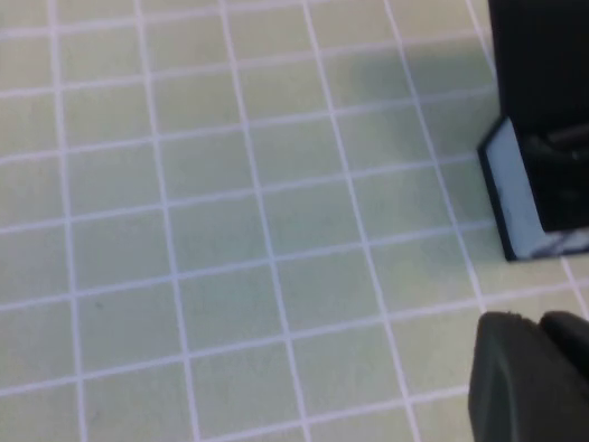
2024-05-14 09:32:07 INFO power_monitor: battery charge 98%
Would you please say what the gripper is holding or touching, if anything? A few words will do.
Nothing that can be seen
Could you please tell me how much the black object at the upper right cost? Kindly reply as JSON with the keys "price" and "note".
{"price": null, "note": "The price can't be told from the photo."}
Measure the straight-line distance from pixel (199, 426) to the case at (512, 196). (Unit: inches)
7.3 in
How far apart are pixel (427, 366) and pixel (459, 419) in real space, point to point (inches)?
1.0 in
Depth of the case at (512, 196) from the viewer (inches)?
13.2 in
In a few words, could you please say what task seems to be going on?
Unclear, perhaps approaching a black box
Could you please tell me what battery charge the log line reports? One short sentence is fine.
The log line reports a battery charge of 98%.
